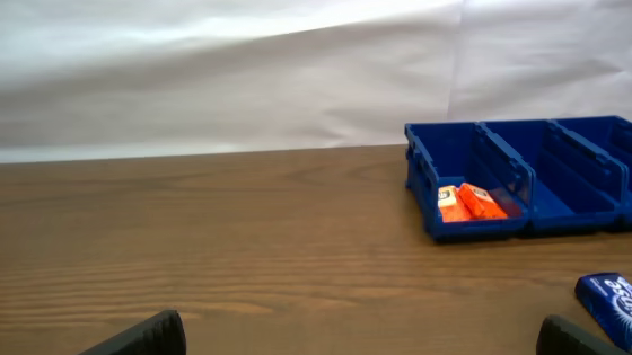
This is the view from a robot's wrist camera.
The axial distance from the jaws to the orange rectangular mint box located at [477, 200] is 0.29 meters.
Horizontally, the orange rectangular mint box located at [477, 200] is offset from the gripper to the right.
The straight-line distance between the gripper tips and the blue plastic three-compartment tray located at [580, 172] is 0.42 meters.
